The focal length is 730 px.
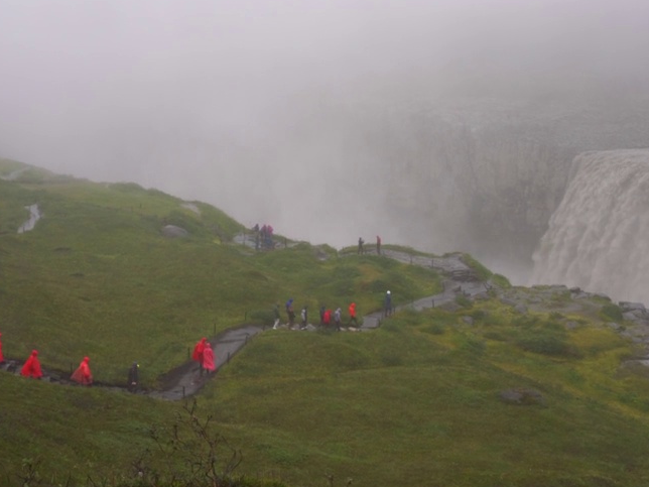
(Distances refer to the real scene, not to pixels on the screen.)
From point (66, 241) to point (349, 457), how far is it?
48947mm

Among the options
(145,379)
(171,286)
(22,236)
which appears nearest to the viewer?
(145,379)

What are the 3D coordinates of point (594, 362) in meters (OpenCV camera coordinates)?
(18.90, 8.34, 50.88)

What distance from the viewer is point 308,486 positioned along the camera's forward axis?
24600 mm

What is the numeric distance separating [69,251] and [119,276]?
29.1ft

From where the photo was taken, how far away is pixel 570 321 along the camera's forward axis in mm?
60140

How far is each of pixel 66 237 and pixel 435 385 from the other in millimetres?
45499

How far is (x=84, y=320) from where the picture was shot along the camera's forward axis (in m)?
49.5

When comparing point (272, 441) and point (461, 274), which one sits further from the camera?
point (461, 274)

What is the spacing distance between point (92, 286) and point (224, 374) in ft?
63.6

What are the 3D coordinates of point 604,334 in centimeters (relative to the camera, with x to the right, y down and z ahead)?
(2196, 713, 5695)

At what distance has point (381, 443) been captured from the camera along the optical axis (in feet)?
107

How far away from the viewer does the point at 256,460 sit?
90.8 feet

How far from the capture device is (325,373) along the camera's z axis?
144ft

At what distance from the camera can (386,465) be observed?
2938 cm

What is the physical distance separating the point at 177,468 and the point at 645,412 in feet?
99.6

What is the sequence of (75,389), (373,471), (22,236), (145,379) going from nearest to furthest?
(373,471), (75,389), (145,379), (22,236)

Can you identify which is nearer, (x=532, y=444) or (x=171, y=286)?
(x=532, y=444)

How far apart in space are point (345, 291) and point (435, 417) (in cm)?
2853

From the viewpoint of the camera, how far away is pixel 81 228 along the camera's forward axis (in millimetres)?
75855

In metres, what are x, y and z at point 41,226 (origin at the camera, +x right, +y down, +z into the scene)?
(-29.15, -1.77, 76.20)

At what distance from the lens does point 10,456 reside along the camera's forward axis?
78.7 feet

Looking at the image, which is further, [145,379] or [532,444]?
[145,379]
